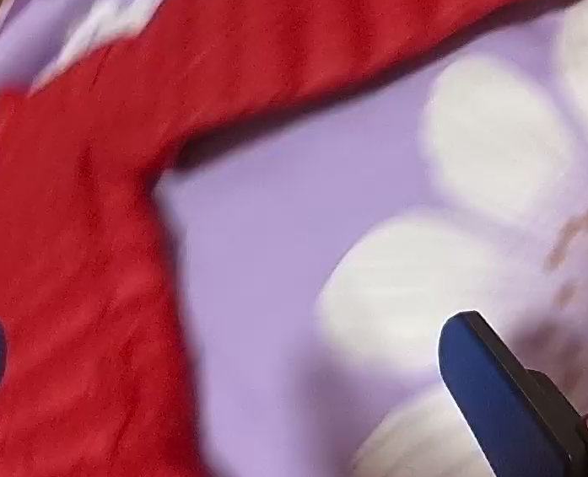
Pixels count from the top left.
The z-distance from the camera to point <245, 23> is 24.1 cm.
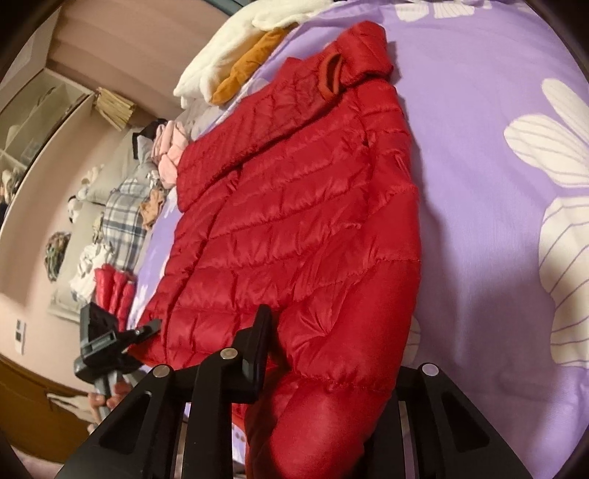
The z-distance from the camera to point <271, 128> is 21.6 cm.
